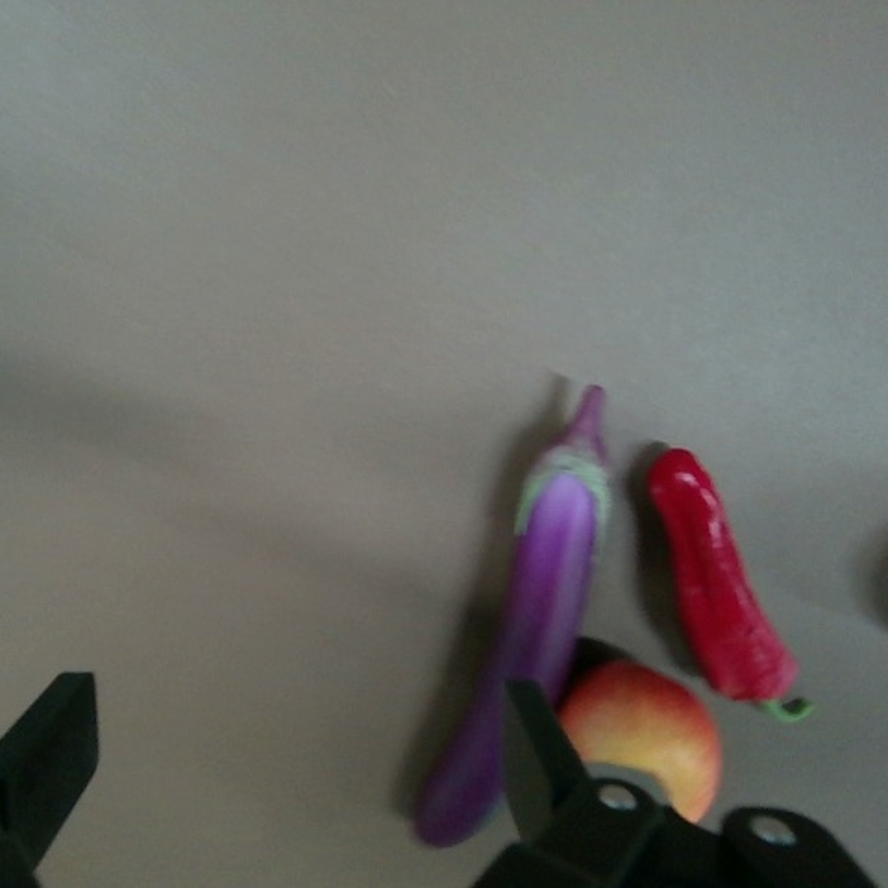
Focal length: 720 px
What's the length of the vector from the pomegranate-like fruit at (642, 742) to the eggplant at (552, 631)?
0.059 m

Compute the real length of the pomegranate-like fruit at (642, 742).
0.075 m

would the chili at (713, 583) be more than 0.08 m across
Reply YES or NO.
NO

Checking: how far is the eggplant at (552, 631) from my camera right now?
0.322 m

